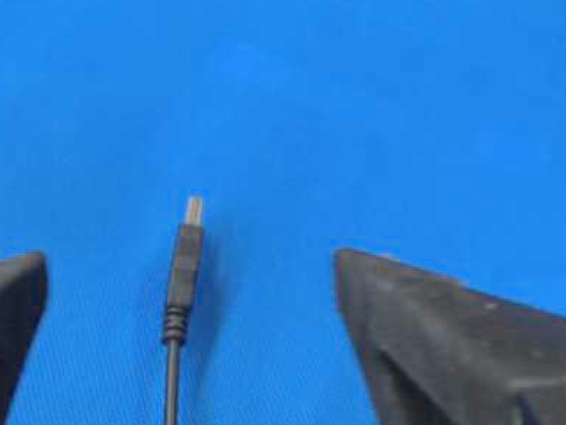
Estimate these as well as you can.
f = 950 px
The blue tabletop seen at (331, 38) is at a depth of 34.4 centimetres.
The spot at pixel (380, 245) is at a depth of 29.0 centimetres.
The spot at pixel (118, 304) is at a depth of 26.0 centimetres.
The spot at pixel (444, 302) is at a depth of 12.3 centimetres.
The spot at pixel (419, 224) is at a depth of 29.8 centimetres.
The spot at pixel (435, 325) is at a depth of 11.6 centimetres.
